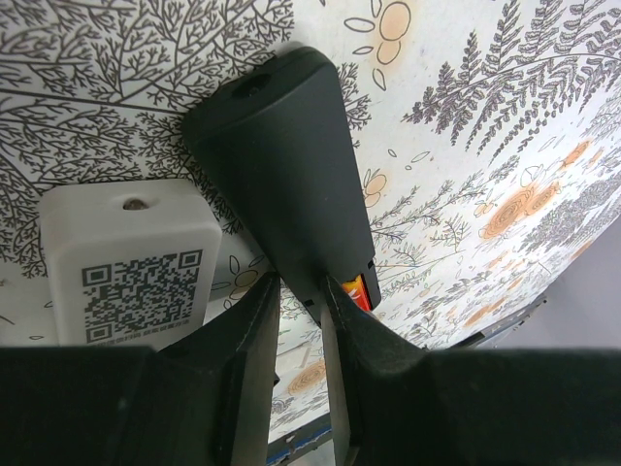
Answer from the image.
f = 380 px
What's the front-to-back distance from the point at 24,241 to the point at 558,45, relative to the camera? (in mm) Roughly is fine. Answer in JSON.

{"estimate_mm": 63}

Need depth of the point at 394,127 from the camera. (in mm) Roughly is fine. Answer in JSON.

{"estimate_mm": 130}

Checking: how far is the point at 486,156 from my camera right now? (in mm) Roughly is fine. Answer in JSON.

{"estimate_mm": 181}

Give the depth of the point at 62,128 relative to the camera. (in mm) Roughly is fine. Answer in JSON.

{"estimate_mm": 75}

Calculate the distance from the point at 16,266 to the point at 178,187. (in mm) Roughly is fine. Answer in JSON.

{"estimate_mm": 43}

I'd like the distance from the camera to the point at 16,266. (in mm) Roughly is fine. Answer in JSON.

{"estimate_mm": 90}

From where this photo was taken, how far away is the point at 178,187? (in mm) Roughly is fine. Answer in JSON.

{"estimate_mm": 92}

